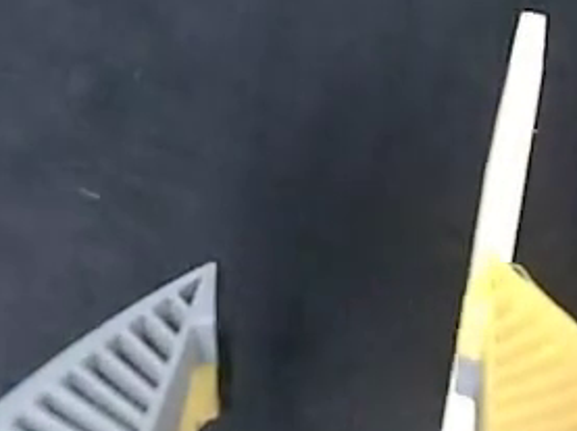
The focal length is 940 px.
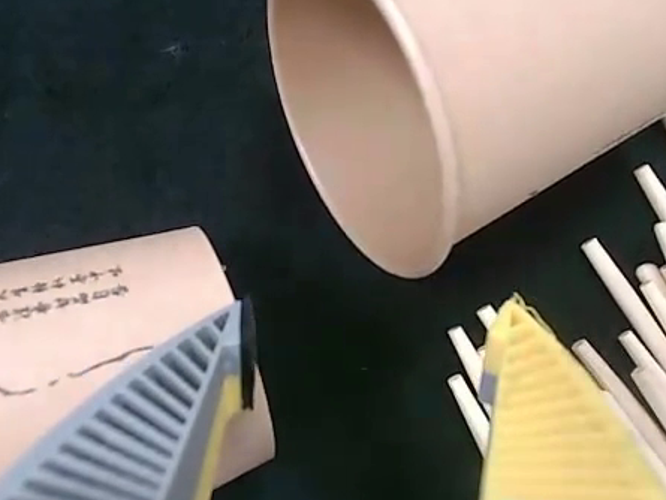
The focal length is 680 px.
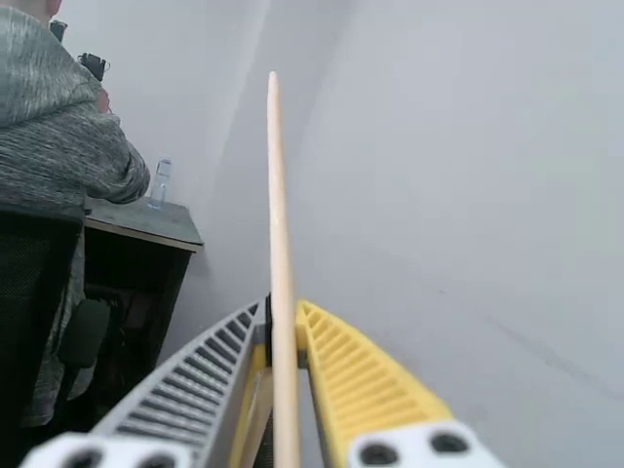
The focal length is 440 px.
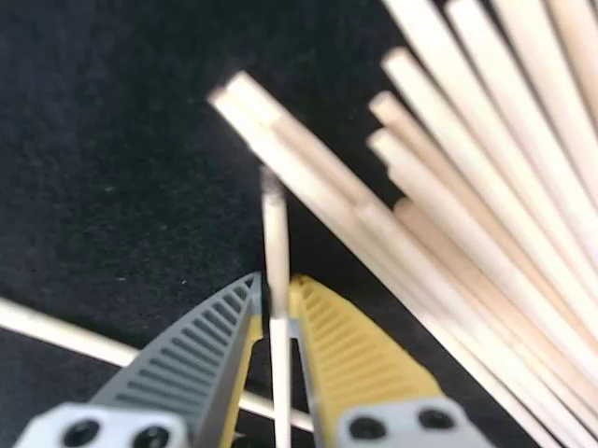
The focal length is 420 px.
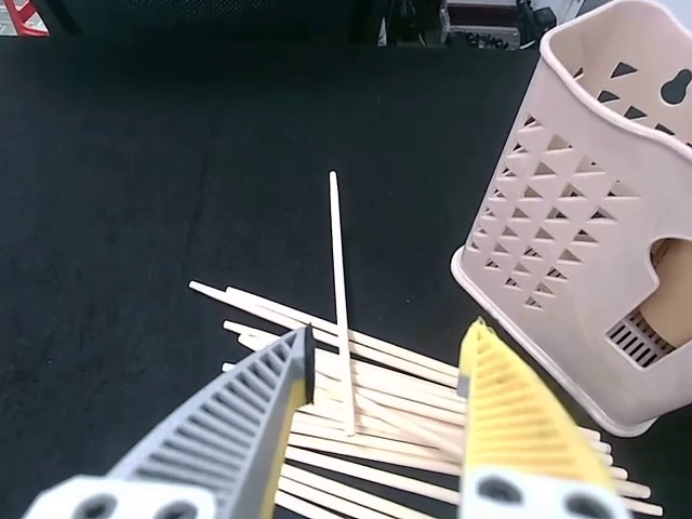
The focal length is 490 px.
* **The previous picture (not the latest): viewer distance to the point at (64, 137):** 10.3 centimetres
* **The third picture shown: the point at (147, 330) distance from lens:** 143.1 centimetres
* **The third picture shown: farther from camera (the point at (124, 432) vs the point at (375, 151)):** the point at (375, 151)
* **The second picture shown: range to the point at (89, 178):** 17.3 centimetres
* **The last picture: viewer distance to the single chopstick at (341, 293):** 29.5 centimetres
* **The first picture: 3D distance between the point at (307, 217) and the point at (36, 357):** 4.4 centimetres
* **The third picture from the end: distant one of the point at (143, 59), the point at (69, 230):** the point at (143, 59)
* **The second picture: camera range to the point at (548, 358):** 12.1 centimetres
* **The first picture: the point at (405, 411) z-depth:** 14.4 centimetres
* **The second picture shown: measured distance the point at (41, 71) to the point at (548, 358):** 14.1 centimetres
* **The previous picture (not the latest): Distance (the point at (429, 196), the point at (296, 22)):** 5.0 centimetres
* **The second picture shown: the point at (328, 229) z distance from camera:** 18.4 centimetres
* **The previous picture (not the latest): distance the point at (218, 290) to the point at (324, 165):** 5.8 centimetres
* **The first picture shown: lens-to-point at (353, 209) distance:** 13.7 centimetres
